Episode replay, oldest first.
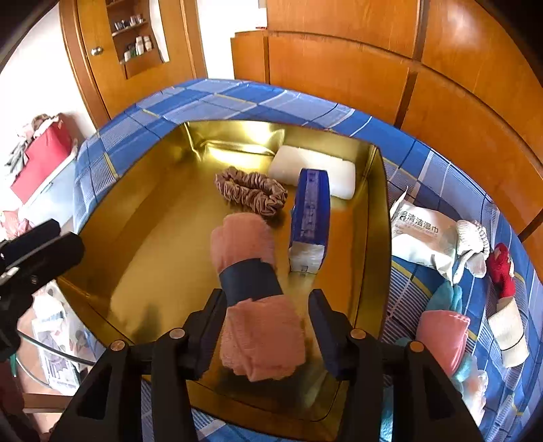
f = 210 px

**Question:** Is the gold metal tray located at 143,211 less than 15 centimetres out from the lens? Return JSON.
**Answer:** {"answer": false}

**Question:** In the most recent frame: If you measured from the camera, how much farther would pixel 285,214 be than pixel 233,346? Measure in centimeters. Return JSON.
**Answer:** {"answer_cm": 9.4}

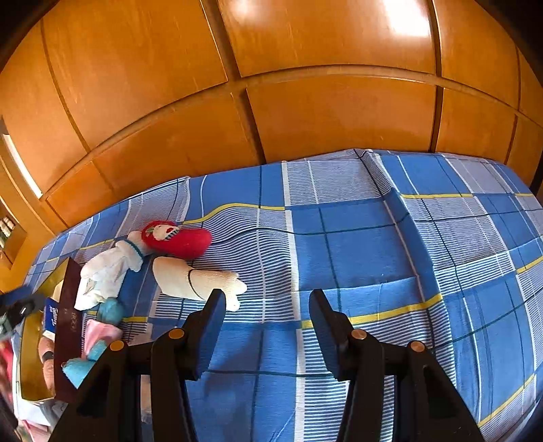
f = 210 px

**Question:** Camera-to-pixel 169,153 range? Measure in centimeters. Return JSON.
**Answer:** {"answer_cm": 36.3}

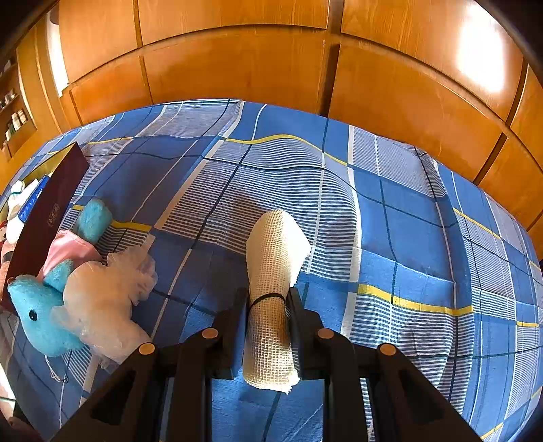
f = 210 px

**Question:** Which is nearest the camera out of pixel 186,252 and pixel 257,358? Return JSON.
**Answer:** {"answer": "pixel 257,358"}

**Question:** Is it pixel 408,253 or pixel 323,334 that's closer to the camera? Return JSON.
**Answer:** {"answer": "pixel 323,334"}

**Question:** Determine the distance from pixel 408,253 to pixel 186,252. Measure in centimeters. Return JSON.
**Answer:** {"answer_cm": 20.2}

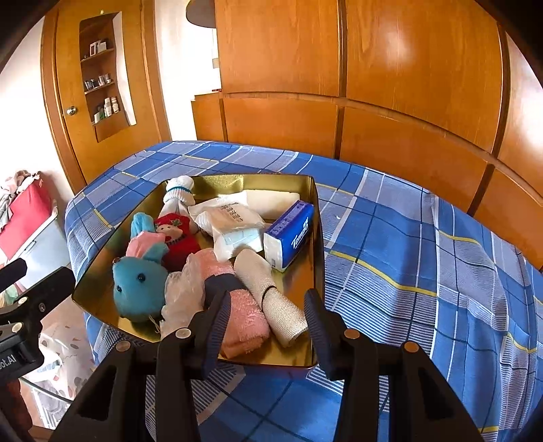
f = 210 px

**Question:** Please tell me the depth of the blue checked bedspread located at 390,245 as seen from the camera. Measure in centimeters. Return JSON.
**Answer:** {"answer_cm": 26.5}

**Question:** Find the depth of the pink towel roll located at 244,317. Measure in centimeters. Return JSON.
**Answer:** {"answer_cm": 16.5}

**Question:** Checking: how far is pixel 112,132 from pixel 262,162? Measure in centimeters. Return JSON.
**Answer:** {"answer_cm": 240.4}

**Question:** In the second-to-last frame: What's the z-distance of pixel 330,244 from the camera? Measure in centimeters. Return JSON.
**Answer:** {"answer_cm": 16.7}

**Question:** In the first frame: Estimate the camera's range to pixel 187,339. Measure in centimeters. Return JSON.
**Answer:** {"answer_cm": 7.3}

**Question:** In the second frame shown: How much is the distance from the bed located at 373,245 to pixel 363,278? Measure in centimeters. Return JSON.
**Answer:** {"answer_cm": 4.6}

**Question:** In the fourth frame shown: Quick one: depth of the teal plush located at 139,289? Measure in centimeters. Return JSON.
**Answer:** {"answer_cm": 17.4}

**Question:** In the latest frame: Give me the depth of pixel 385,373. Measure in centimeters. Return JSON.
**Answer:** {"answer_cm": 6.1}

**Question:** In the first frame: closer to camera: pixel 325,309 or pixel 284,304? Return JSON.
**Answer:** {"answer": "pixel 325,309"}

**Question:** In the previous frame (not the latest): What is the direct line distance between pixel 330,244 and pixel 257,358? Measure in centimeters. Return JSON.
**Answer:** {"answer_cm": 10.9}

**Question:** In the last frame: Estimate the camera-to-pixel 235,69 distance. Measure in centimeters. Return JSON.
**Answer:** {"answer_cm": 45.4}

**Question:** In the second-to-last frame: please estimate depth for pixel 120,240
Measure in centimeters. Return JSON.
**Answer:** {"answer_cm": 16.2}

